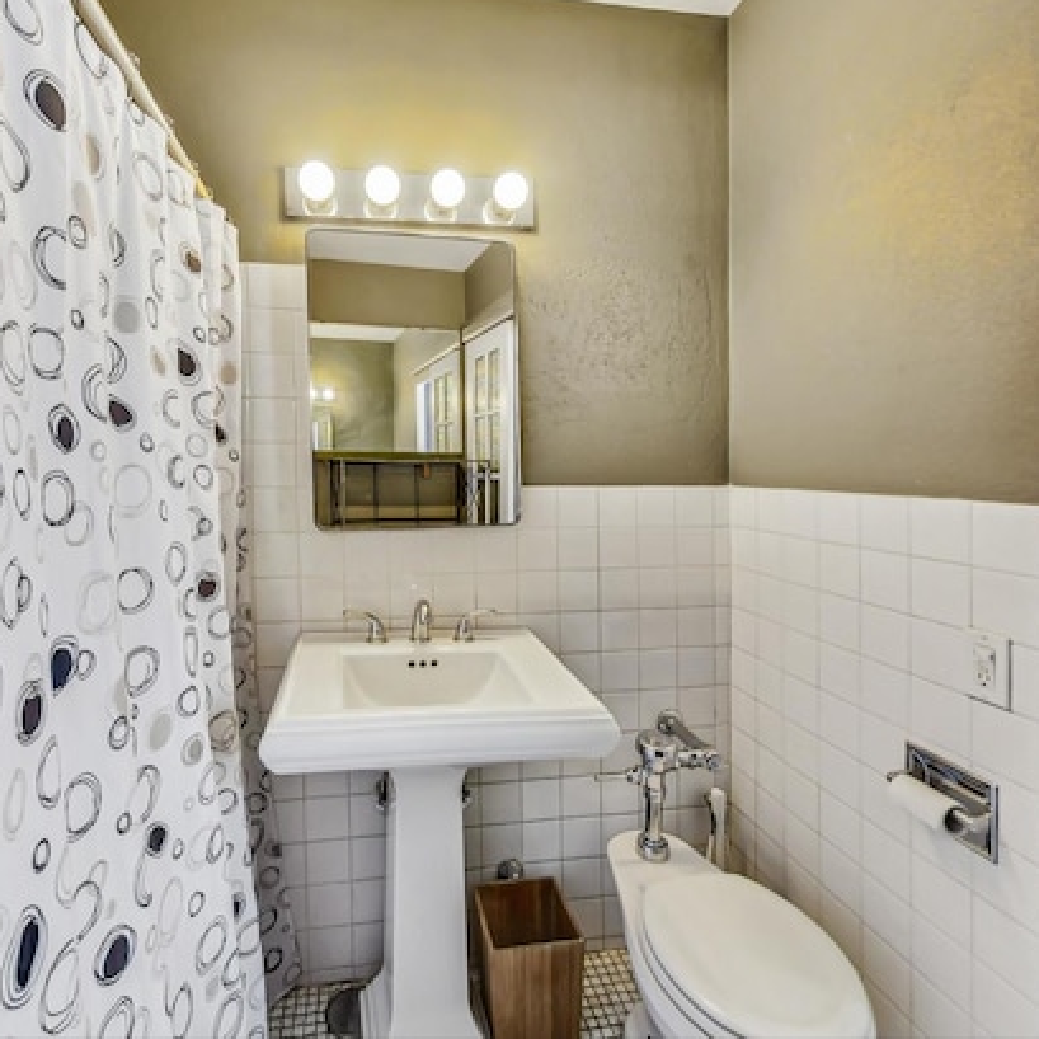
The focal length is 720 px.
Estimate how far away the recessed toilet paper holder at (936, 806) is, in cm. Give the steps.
Opposite edges: (887, 773), (998, 834)
Actual size ≈ 20.5 cm
Apparent size = √((998 − 887)² + (834 − 773)²) = 127 px
Depth = focal length × actual size ÷ apparent size = 720 × 20.5 ÷ 127 = 116.2 cm
